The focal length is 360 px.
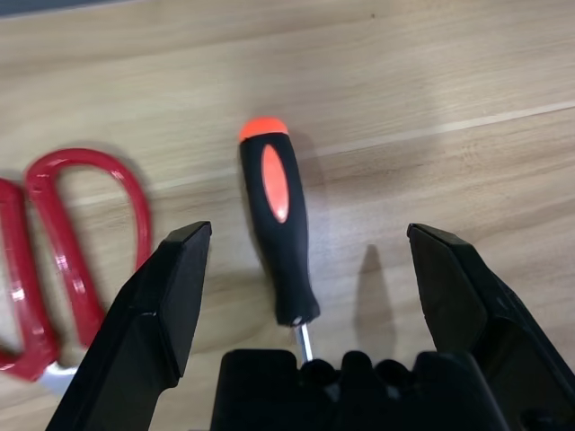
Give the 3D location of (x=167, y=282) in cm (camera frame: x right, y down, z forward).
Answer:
(-2.9, 1.6, 8.8)

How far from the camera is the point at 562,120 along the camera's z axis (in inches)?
6.85

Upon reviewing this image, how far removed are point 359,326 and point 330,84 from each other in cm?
11.4

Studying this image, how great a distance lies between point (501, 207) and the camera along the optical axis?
0.536 ft

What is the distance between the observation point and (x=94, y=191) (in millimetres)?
158

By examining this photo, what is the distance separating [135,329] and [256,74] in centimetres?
13.7

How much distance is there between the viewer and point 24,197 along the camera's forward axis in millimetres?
155

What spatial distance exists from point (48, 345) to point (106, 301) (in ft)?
0.09

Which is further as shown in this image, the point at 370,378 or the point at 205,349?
the point at 205,349

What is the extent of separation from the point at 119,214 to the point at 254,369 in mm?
119

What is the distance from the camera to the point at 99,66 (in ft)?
0.56

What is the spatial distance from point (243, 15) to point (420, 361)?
7.06 inches

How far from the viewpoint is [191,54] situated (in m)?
0.17

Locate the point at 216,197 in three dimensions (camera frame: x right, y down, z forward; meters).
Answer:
(-0.031, -0.009, 0.159)

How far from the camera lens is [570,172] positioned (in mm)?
168

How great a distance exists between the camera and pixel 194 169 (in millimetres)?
162

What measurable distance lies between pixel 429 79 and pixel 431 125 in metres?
0.03

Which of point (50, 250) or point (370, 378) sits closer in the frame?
point (370, 378)

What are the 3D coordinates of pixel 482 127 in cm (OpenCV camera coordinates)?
(9.6, -4.4, 17.2)

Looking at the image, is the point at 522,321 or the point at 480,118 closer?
the point at 522,321

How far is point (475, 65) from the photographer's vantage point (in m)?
0.18
